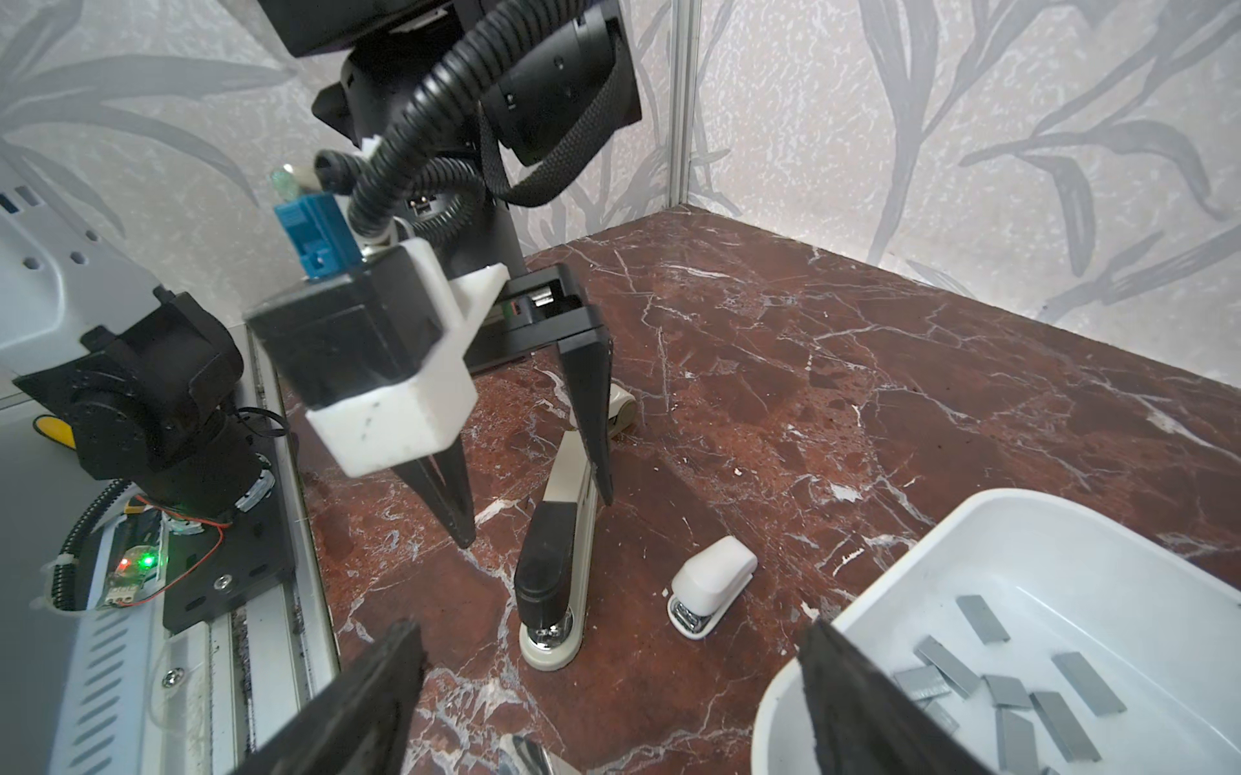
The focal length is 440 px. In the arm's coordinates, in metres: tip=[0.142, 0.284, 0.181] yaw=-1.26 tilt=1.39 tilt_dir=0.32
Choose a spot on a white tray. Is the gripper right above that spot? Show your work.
White tray: at (1079, 585)
Going straight down, the gripper lands: below the picture
Offset right in the picture ≈ 0.257 m
Offset up in the picture ≈ 0.083 m
Picture right, in the arm's axes = (cos(yaw), sin(yaw)) = (cos(-1.26), sin(-1.26)) = (0.306, -0.952)
Picture up, in the arm's axes = (-sin(yaw), cos(yaw)) = (0.952, 0.306)
Move = offset right × picture right + offset up × picture up = 0.257 × (0.306, -0.952) + 0.083 × (0.952, 0.306) = (0.158, -0.219) m
New position = tip + move = (0.142, 0.284) + (0.158, -0.219) = (0.300, 0.065) m
Distance to move = √(0.158² + (-0.219)²) = 0.270 m
Lined up (within 0.02 m)? 0.270 ≥ 0.02, so no
